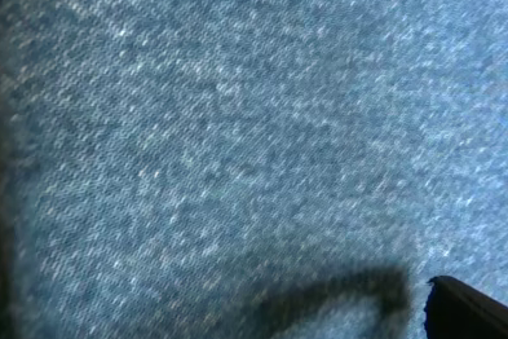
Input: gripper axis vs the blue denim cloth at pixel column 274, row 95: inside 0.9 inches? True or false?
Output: false
